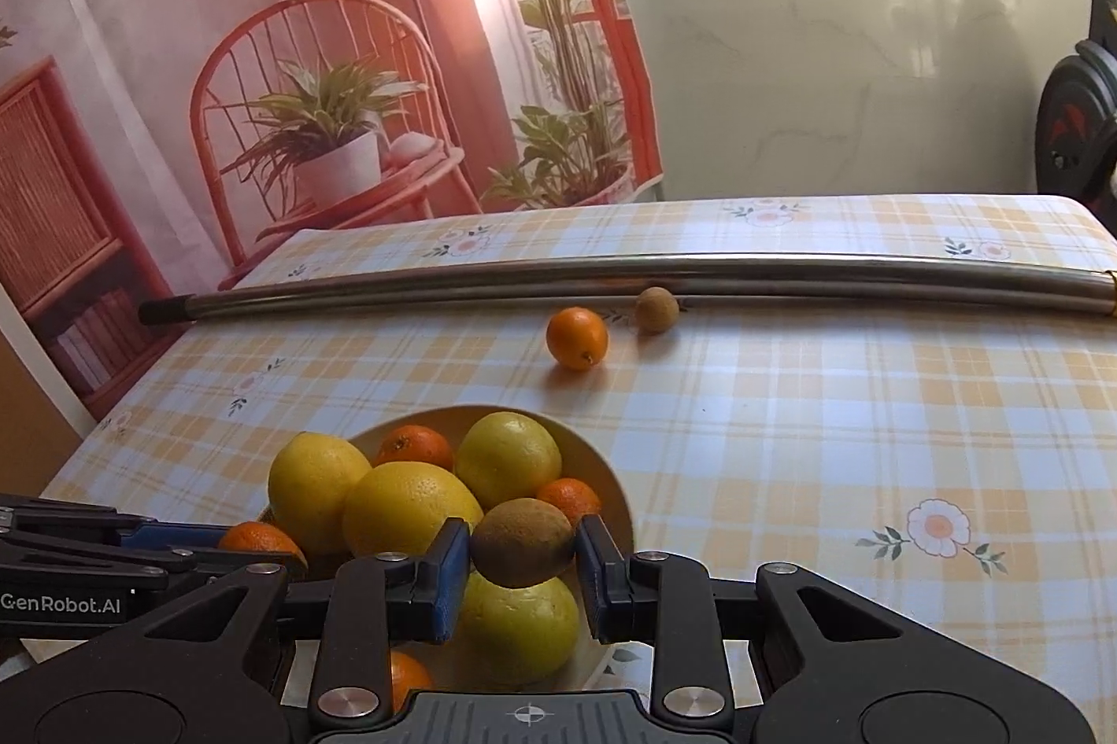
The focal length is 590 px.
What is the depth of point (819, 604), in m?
0.078
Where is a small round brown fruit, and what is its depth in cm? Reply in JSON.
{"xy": [656, 306], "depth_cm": 34.2}
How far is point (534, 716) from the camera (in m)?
0.055
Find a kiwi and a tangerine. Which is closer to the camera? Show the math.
Kiwi: pixel (525, 539), depth ≈ 13.6 cm
Tangerine: pixel (578, 341), depth ≈ 32.9 cm
Comparison: 13.6 < 32.9
Answer: kiwi
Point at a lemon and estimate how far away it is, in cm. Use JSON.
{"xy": [398, 508], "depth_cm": 22.4}
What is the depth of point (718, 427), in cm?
28.4
